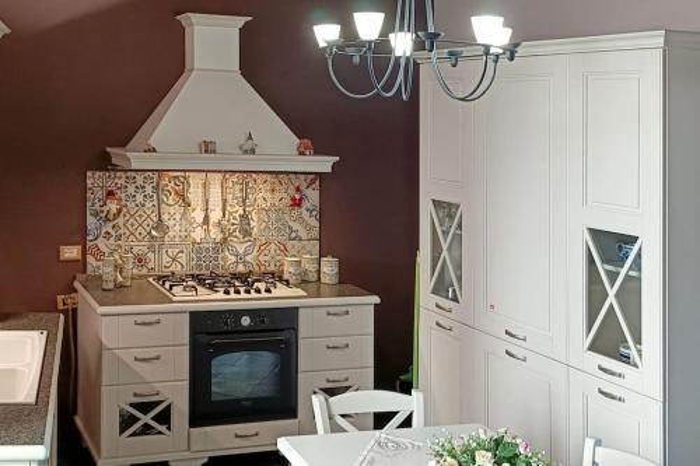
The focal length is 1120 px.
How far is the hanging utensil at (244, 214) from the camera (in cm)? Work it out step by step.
Opposite edges: (245, 178), (245, 238)
Real size ≈ 32.9 cm
Size in pixels = 238 − 178 = 60 px
Depth = focal length × real size / size in pixels = 1120 × 32.9 / 60 = 614.1 cm
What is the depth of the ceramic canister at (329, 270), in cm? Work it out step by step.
Opposite edges: (329, 255), (329, 284)
Real size ≈ 15.8 cm
Size in pixels = 284 − 255 = 29 px
Depth = focal length × real size / size in pixels = 1120 × 15.8 / 29 = 610.2 cm
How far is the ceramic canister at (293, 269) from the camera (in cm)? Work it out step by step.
Opposite edges: (292, 256), (292, 284)
Real size ≈ 15.2 cm
Size in pixels = 284 − 256 = 28 px
Depth = focal length × real size / size in pixels = 1120 × 15.2 / 28 = 608.0 cm
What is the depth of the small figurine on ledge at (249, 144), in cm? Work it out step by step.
Opposite edges: (249, 131), (249, 154)
Real size ≈ 12.0 cm
Size in pixels = 154 − 131 = 23 px
Depth = focal length × real size / size in pixels = 1120 × 12.0 / 23 = 584.3 cm
